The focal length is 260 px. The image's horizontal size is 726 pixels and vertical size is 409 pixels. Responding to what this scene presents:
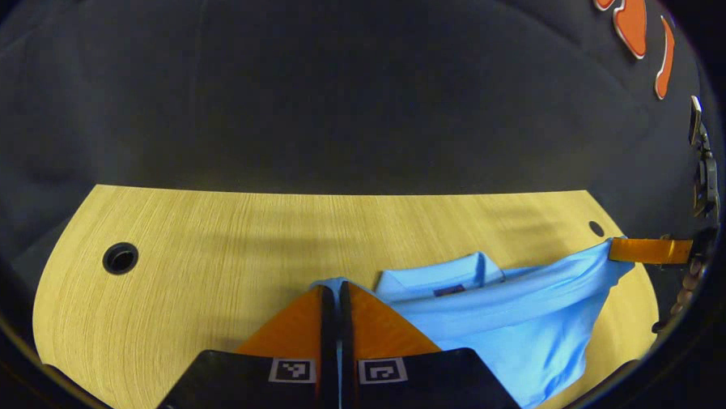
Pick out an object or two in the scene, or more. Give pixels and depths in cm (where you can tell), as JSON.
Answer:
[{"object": "wooden table", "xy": [208, 262], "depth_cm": 24.7}, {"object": "light blue polo shirt", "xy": [515, 323]}]

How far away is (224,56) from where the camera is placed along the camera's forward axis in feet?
0.573

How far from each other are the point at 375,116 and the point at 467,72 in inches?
4.73

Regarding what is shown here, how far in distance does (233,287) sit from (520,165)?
47.1 cm

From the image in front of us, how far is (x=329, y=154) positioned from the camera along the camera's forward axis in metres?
0.307

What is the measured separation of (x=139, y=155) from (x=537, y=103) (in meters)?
0.557

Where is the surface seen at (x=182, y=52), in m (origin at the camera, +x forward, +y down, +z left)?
(0.156, -0.158, 0.166)

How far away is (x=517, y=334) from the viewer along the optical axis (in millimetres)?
219

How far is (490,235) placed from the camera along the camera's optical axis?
367 mm

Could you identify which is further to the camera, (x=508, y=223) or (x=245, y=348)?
(x=508, y=223)

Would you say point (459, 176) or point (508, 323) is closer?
point (508, 323)

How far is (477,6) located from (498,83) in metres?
0.109

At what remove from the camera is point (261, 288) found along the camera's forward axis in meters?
0.242

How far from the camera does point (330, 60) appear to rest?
20.2 centimetres

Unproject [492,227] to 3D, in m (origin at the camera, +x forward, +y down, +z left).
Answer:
(0.380, 0.047, -0.209)

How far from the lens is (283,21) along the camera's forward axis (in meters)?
0.160

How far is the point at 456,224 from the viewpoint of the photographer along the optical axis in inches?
14.77

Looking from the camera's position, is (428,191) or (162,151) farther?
(428,191)
